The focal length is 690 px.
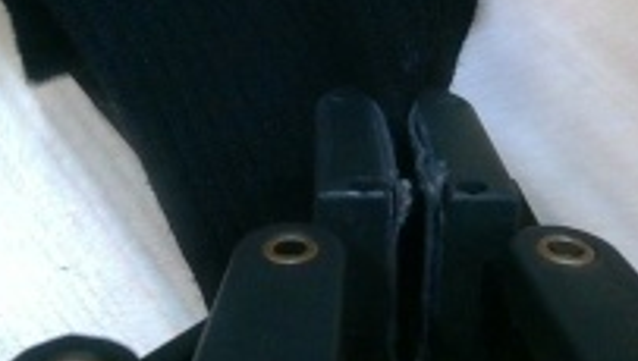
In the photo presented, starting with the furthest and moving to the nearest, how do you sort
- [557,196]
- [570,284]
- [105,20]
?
[557,196] → [105,20] → [570,284]

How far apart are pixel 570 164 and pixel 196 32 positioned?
84 millimetres

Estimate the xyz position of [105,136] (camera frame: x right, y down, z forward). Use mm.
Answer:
(-44, -9, 141)

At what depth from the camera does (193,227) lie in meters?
0.10

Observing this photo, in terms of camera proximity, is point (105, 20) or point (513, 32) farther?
point (513, 32)

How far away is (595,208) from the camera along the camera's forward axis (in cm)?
13.6

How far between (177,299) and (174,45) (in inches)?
2.32

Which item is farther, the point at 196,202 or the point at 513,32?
the point at 513,32

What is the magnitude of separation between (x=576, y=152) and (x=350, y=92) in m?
0.06

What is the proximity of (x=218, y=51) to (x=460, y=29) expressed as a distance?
0.153 feet

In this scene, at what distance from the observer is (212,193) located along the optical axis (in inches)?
3.75

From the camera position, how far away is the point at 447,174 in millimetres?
79

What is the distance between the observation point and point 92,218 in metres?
0.14

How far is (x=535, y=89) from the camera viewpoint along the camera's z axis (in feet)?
0.47

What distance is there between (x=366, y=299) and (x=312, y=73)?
0.114 feet

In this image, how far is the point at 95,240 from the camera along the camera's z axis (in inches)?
5.36

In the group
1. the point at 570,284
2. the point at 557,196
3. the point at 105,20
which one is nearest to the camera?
the point at 570,284

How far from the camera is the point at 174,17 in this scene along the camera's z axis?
0.09m

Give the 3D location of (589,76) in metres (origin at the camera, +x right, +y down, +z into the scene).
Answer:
(0.057, -0.022, 0.143)

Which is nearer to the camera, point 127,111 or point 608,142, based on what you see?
point 127,111

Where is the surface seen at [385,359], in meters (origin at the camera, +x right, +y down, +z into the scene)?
(0.008, 0.020, 0.080)

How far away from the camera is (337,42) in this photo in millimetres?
97

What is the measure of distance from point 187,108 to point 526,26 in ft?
0.28
